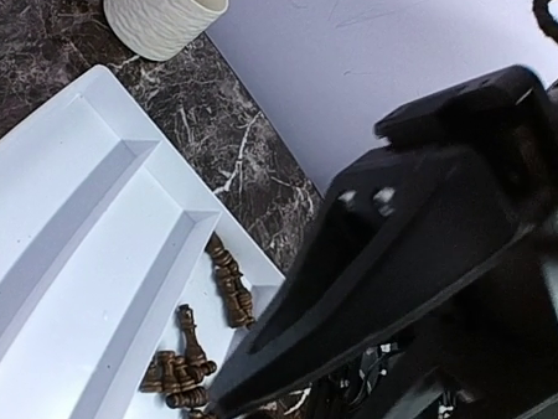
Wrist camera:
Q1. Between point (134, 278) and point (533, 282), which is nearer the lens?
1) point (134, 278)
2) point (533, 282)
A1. 2

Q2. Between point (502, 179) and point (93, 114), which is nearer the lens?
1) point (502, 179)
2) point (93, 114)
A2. 1

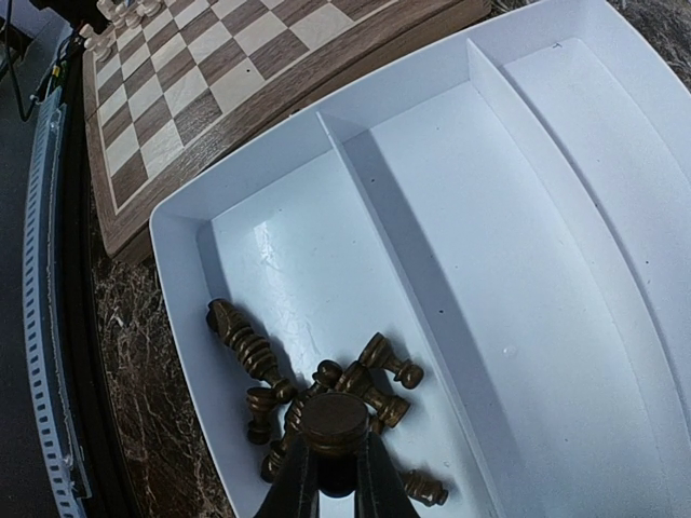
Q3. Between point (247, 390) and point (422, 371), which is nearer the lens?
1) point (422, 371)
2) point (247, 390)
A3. 1

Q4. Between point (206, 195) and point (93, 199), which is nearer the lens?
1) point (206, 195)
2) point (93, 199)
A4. 1

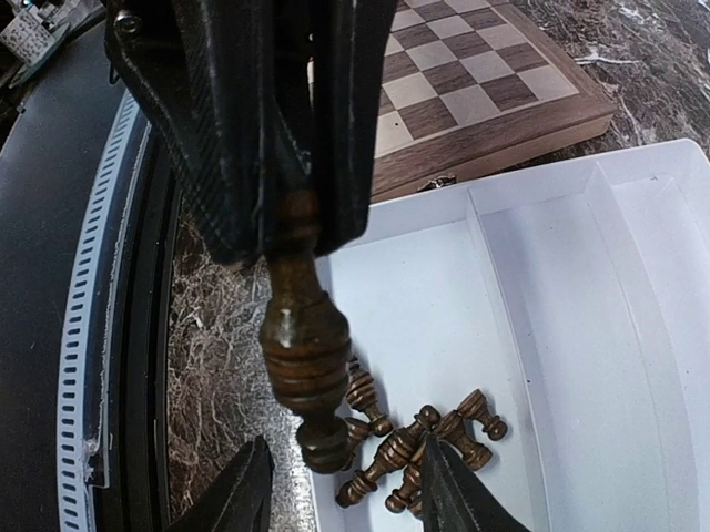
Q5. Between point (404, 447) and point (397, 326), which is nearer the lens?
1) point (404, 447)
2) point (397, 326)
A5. 1

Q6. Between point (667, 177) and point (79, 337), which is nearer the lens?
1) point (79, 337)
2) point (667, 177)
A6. 2

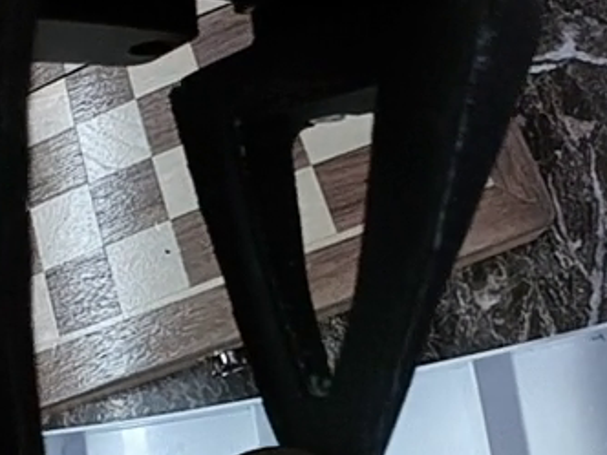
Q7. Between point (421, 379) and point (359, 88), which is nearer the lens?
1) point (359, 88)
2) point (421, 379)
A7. 1

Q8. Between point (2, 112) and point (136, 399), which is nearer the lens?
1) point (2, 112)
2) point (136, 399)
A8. 1

